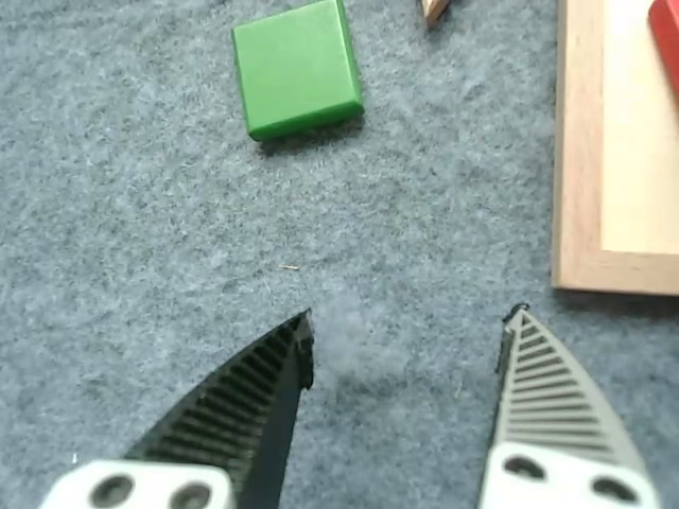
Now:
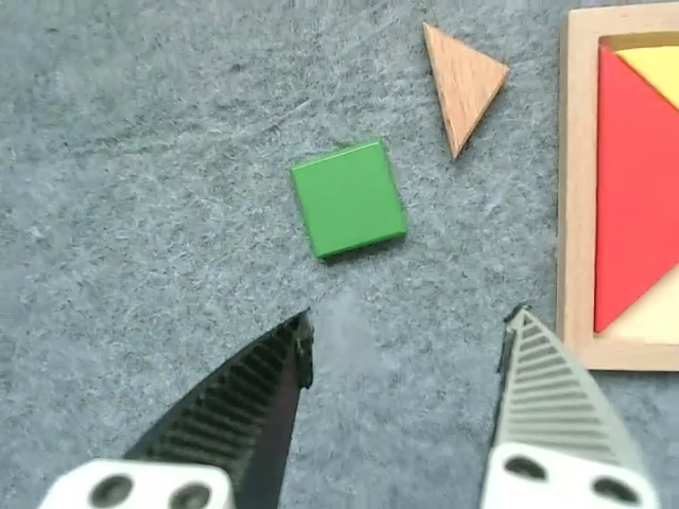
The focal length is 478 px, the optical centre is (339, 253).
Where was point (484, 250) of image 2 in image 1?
[460, 141]
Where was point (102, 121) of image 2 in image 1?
out of view
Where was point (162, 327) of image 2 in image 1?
[61, 227]
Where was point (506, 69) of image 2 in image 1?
out of view
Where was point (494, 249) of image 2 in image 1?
[474, 139]
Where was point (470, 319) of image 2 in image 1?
[438, 229]
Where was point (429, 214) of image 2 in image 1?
[394, 96]
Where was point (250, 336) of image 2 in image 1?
[162, 242]
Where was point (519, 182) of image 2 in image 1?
[507, 58]
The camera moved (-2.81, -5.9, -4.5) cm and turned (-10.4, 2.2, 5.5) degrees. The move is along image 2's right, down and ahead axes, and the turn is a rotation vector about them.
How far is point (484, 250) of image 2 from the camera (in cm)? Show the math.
In image 1: (460, 141)
Lens distortion: small
Corrected for the turn = (460, 141) rotated by (10.4, -2.2, -5.5) degrees = (432, 35)
Shift in y = 35 - 250 = -215 px
Pixels from centre = 35 - 253 = -218 px
Depth = (focal length * move down - pixels from centre * move ahead) / shift = (478 * (-5.9) - (-218) * (-4.5)) / (-215) = (-2820.2 - 981) / (-215) = -3801.2 / (-215) = 17.7 cm
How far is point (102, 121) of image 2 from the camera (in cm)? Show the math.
In image 1: out of view, so can't triangulate
Estimated depth: about 19.6 cm
